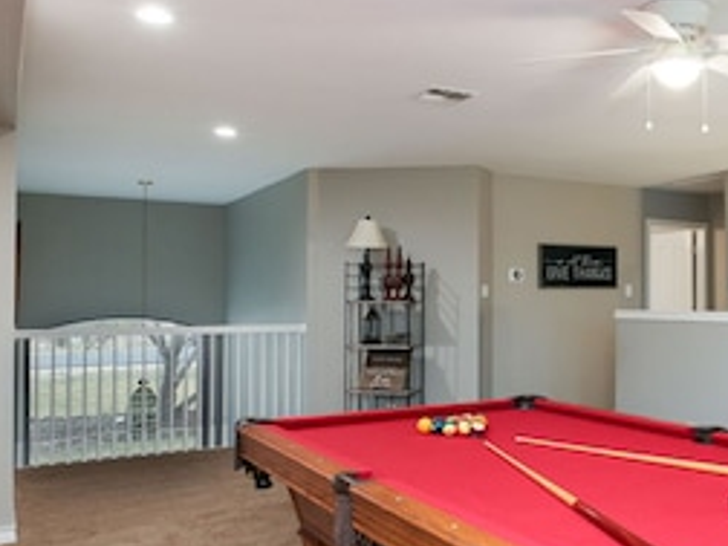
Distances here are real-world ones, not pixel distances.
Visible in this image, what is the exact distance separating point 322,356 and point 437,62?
359 cm

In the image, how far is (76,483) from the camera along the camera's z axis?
234 inches

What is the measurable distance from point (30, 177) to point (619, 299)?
17.7 feet

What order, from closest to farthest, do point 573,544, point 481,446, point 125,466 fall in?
1. point 573,544
2. point 481,446
3. point 125,466

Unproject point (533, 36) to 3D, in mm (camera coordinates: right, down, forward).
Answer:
(695, -970, 3431)

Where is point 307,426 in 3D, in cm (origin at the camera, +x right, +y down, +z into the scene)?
(-18, 57, 333)

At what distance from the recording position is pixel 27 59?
4221 millimetres

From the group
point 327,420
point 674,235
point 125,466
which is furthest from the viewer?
point 674,235

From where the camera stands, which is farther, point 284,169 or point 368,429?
point 284,169

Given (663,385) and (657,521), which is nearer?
(657,521)

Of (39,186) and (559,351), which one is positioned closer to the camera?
(559,351)

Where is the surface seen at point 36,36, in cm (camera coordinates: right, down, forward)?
(-125, -95, 387)

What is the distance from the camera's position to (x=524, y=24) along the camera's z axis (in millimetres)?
3299

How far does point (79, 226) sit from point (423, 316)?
4.42m

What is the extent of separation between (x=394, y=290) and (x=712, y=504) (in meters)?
4.99

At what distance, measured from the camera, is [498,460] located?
2.57 metres

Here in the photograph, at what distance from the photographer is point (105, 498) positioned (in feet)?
17.9

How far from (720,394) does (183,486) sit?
3.33 metres

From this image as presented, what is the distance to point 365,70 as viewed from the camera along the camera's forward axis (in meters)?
4.14

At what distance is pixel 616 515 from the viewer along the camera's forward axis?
6.15 ft

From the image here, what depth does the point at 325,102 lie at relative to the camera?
484 centimetres

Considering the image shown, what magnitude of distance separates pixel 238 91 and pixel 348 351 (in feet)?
9.59

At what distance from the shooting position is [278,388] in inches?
278
